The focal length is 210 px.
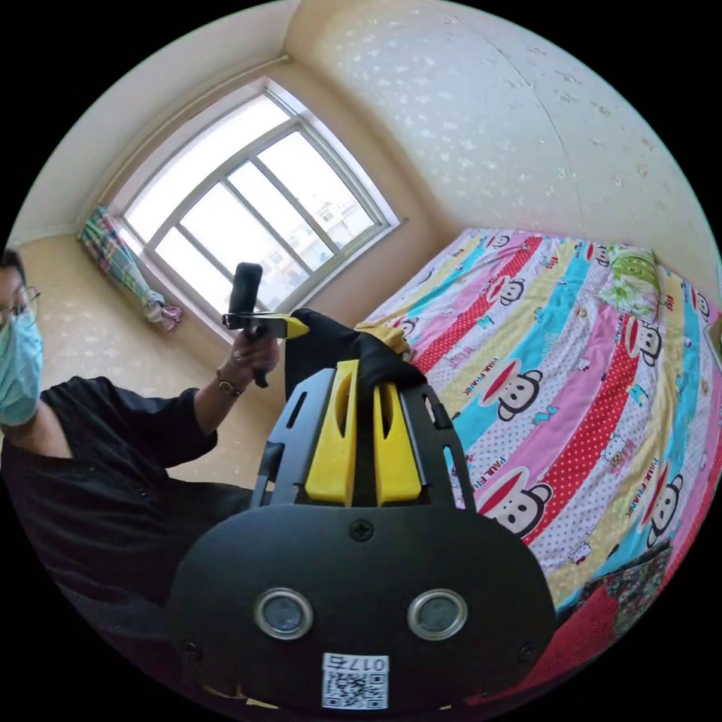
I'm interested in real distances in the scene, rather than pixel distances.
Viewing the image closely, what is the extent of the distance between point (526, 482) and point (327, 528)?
634mm

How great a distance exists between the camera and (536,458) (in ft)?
1.412

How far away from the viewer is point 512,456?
1.574ft

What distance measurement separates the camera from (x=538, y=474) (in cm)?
40.2

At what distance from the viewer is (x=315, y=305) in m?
1.808

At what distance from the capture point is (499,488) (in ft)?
1.488

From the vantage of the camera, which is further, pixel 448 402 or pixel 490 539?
pixel 448 402

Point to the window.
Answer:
(248,203)

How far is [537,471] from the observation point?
0.409 meters

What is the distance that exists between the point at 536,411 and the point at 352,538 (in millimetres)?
705

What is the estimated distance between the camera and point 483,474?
0.504 meters

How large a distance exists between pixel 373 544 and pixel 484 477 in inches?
24.87

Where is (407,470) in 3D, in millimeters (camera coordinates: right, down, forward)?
(16, 34, 66)

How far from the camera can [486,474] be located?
1.642 ft

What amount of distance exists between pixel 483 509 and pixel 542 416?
0.318 metres

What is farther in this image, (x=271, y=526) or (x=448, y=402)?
(x=448, y=402)

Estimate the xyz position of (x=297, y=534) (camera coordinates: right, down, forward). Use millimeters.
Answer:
(-16, 42, 43)
